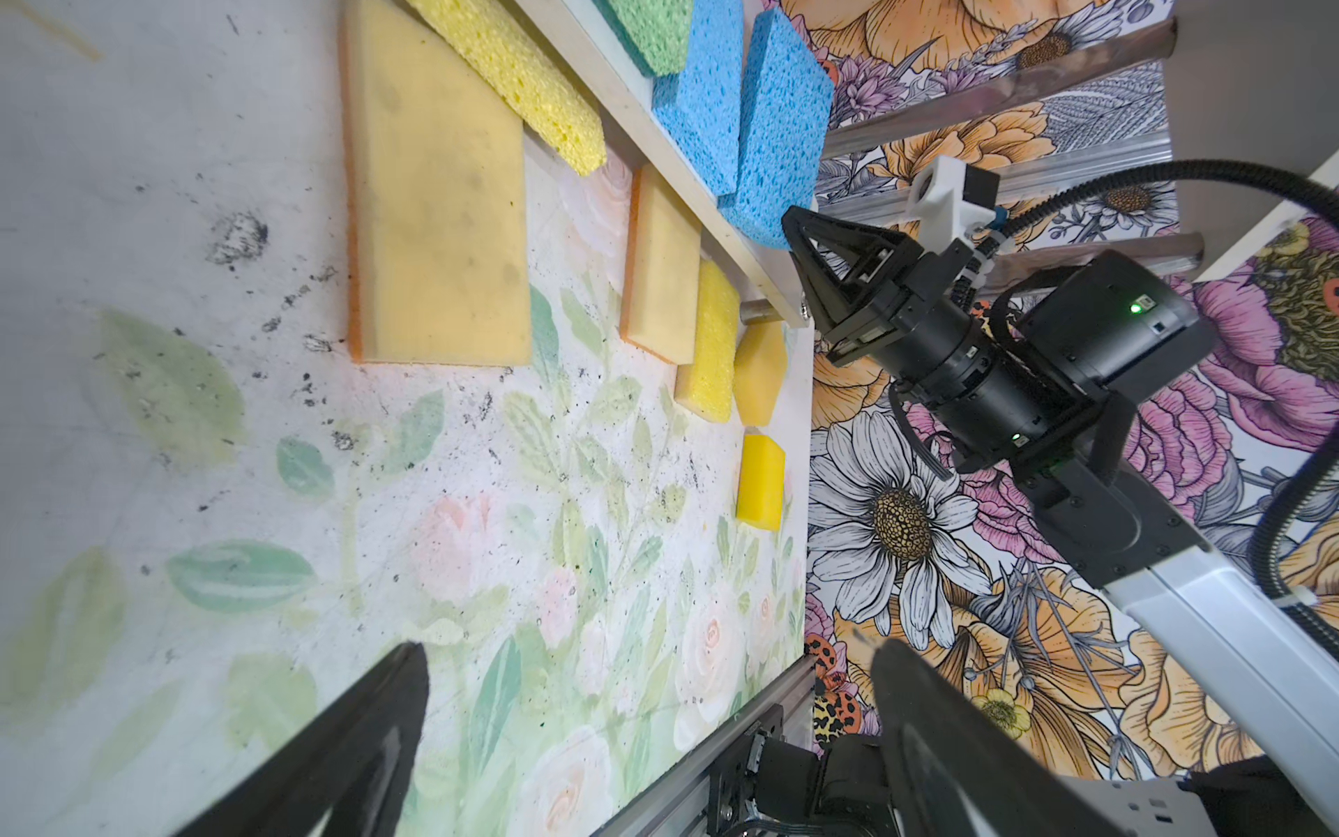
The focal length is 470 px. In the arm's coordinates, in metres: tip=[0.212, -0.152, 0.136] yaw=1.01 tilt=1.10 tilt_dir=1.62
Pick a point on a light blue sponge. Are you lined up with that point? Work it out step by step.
Light blue sponge: at (694, 102)
Going straight down, the gripper lands at: (328, 577)
Offset right in the image ≈ 0.119 m
Offset up in the image ≈ 0.200 m
Image right, in the arm's axes = (cos(yaw), sin(yaw)) = (cos(1.01), sin(1.01)) = (0.532, 0.847)
Image up, in the arm's axes = (-sin(yaw), cos(yaw)) = (-0.847, 0.532)
Move = offset right * image right + offset up * image up = 0.119 * (0.532, 0.847) + 0.200 * (-0.847, 0.532) = (-0.106, 0.207) m
Target = tip + move = (0.212, -0.152) + (-0.106, 0.207) = (0.106, 0.055) m
Length of the move = sqrt((-0.106)^2 + 0.207^2) = 0.233 m
Lined up (within 0.02 m)? 0.233 >= 0.02, so no
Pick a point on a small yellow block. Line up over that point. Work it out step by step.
Small yellow block: at (764, 457)
Going straight down, the gripper lands at: (328, 577)
Offset right in the image ≈ 0.398 m
Offset up in the image ≈ 0.026 m
Image right, in the arm's axes = (cos(yaw), sin(yaw)) = (cos(1.01), sin(1.01)) = (0.532, 0.847)
Image up, in the arm's axes = (-sin(yaw), cos(yaw)) = (-0.847, 0.532)
Move = offset right * image right + offset up * image up = 0.398 * (0.532, 0.847) + 0.026 * (-0.847, 0.532) = (0.190, 0.351) m
Target = tip + move = (0.212, -0.152) + (0.190, 0.351) = (0.402, 0.199) m
Length of the move = sqrt(0.190^2 + 0.351^2) = 0.399 m
Lined up before the move (within 0.02 m)? 0.399 >= 0.02, so no
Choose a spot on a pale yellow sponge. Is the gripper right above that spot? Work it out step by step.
Pale yellow sponge: at (760, 358)
Going straight down, the gripper lands at: (328, 577)
Offset right in the image ≈ 0.381 m
Offset up in the image ≈ 0.120 m
Image right, in the arm's axes = (cos(yaw), sin(yaw)) = (cos(1.01), sin(1.01)) = (0.532, 0.847)
Image up, in the arm's axes = (-sin(yaw), cos(yaw)) = (-0.847, 0.532)
Move = offset right * image right + offset up * image up = 0.381 * (0.532, 0.847) + 0.120 * (-0.847, 0.532) = (0.101, 0.387) m
Target = tip + move = (0.212, -0.152) + (0.101, 0.387) = (0.313, 0.235) m
Length of the move = sqrt(0.101^2 + 0.387^2) = 0.400 m
Lined up (within 0.02 m)? 0.400 >= 0.02, so no
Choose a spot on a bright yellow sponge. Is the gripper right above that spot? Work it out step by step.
Bright yellow sponge: at (704, 385)
Going straight down, the gripper lands at: (328, 577)
Offset right in the image ≈ 0.259 m
Offset up in the image ≈ 0.085 m
Image right, in the arm's axes = (cos(yaw), sin(yaw)) = (cos(1.01), sin(1.01)) = (0.532, 0.847)
Image up, in the arm's axes = (-sin(yaw), cos(yaw)) = (-0.847, 0.532)
Move = offset right * image right + offset up * image up = 0.259 * (0.532, 0.847) + 0.085 * (-0.847, 0.532) = (0.066, 0.265) m
Target = tip + move = (0.212, -0.152) + (0.066, 0.265) = (0.278, 0.113) m
Length of the move = sqrt(0.066^2 + 0.265^2) = 0.273 m
Lined up (within 0.02 m)? 0.273 >= 0.02, so no
